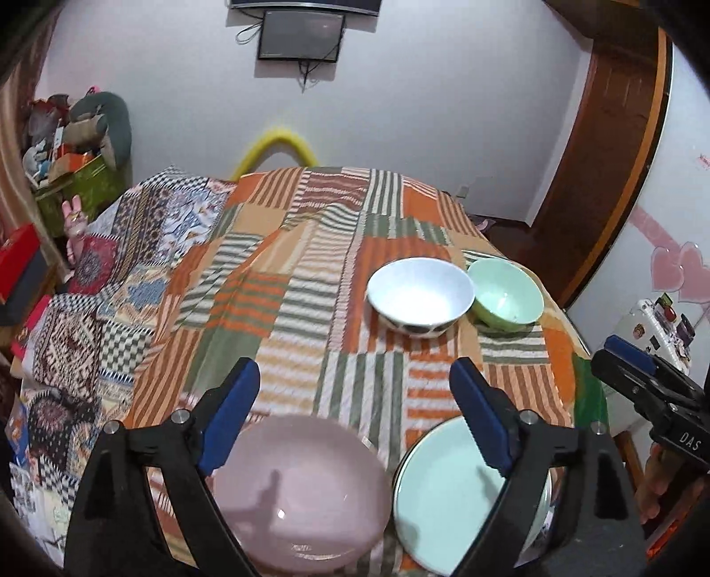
distance camera the surface at <338, 189>
Answer:
71 cm
Which one's further back, the surface at <538, 203> or the surface at <464, 135>?
Answer:
the surface at <538, 203>
Find the distance between the surface at <568, 346> and the camera.
Answer:
37 cm
I wonder if the surface at <375, 480> is further away from the camera than the surface at <170, 253>. Write 1 for yes and 0 for no.
Answer:
0
How far is the surface at <568, 346> located from the surface at <418, 371>?
Answer:
31 cm
What's the z-distance of the surface at <418, 371> from the camera?
Answer:
31 cm
